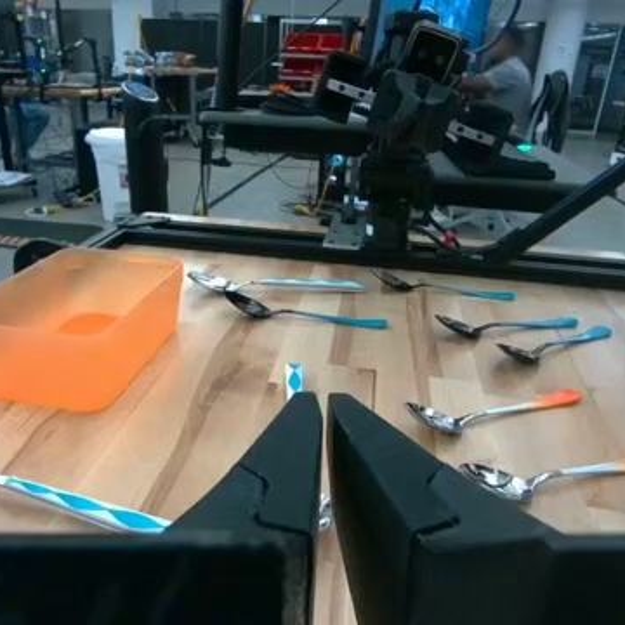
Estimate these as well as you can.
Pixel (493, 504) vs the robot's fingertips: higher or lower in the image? Pixel (493, 504) is lower in the image.
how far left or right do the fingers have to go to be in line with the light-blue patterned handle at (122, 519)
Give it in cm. About 9 cm to the left.
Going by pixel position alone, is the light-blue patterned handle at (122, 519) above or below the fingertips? The light-blue patterned handle at (122, 519) appears below the fingertips in the picture.
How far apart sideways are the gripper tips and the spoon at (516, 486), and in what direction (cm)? I'd say 14 cm to the right.
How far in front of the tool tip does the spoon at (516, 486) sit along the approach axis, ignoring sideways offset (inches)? It's 7 in.
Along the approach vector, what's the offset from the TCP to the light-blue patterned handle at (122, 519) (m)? Estimated 0.15 m.
